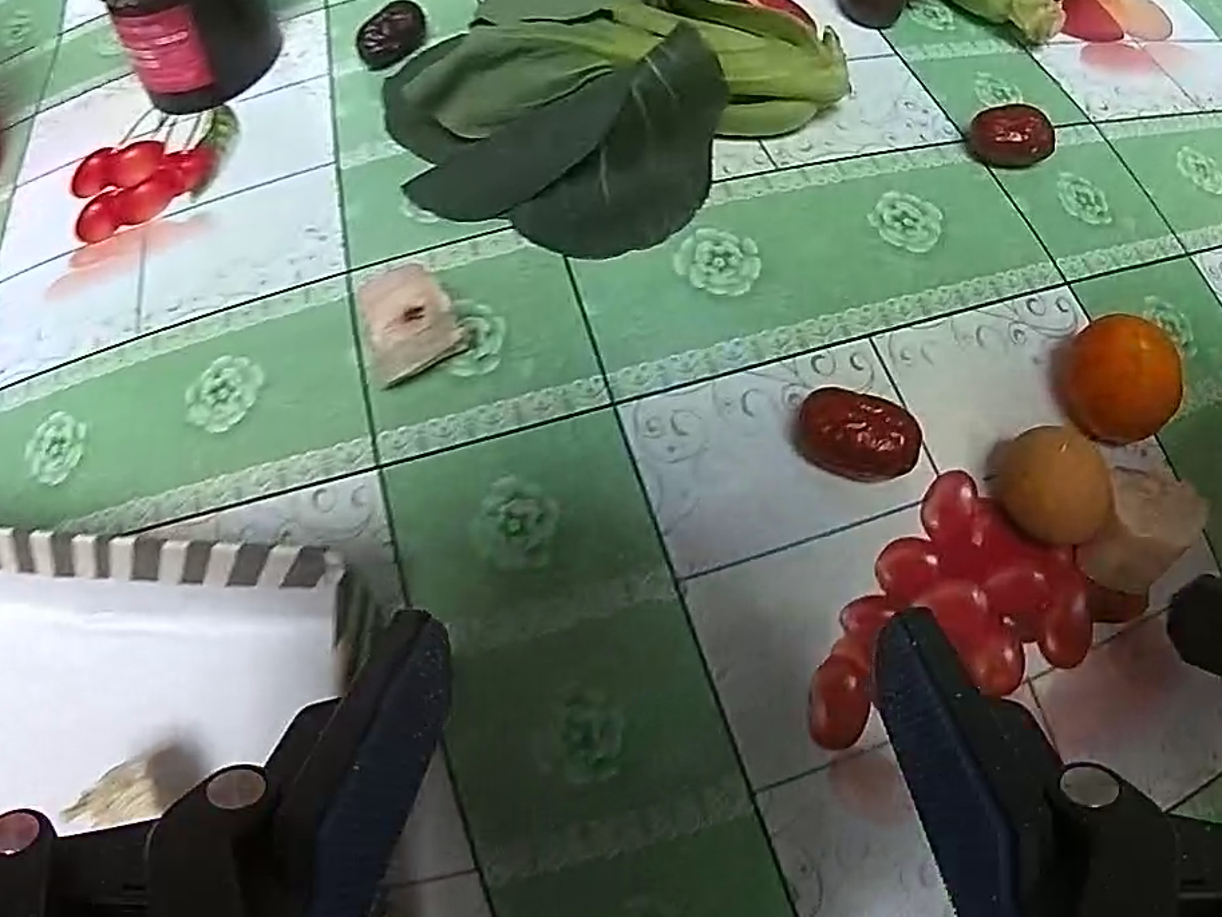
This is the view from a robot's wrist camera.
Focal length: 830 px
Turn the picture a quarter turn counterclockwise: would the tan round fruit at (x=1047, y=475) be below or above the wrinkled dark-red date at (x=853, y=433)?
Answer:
Above
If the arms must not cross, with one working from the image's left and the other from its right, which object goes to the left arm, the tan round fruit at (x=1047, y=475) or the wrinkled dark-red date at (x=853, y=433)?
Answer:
The wrinkled dark-red date
